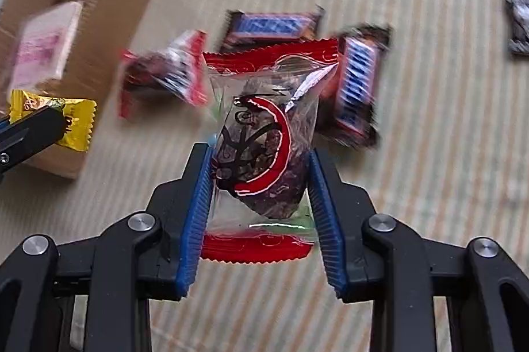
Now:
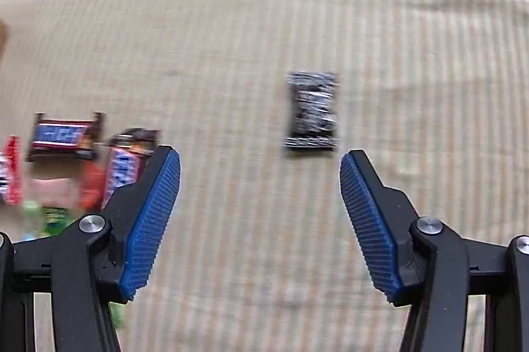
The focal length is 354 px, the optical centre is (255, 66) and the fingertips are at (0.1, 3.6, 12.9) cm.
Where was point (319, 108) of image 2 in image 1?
out of view
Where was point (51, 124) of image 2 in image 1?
[260, 16]
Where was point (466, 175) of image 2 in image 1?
out of view
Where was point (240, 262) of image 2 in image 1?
[469, 158]
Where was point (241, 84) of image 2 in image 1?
out of view
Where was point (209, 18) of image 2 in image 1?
out of view
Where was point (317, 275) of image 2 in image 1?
out of view
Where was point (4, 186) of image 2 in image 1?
[184, 84]
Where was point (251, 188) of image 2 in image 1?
[479, 86]
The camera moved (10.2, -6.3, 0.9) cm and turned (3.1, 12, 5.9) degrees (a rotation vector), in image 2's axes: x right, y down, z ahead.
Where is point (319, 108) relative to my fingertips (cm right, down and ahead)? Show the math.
Match in image 1: out of view, so can't triangulate
Depth by eye ≈ 21.6 cm
Right of the camera = (x - centre x) × depth / focal length = (319 - 255) × 21.6 / 354 = 3.9 cm
Down from the camera = (y - centre y) × depth / focal length = (108 - 66) × 21.6 / 354 = 2.6 cm
From the fingertips = (right, down, depth) - fingertips = (3.9, 2.6, 21.6) - (0.1, 3.6, 12.9) = (3.8, -1.0, 8.7) cm
Is that point where the fingertips would close? no
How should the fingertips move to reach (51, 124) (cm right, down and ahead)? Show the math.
Match in image 1: (260, 16)
Lens distortion: too large to triangulate
Depth by eye ≈ 24.0 cm
Right of the camera ≈ -16.0 cm
Down from the camera ≈ 4.5 cm
From the fingertips = (right, down, depth) - fingertips = (-16.0, 4.5, 24.0) - (0.1, 3.6, 12.9) = (-16.1, 0.9, 11.1) cm
Is that point where the fingertips would close? no
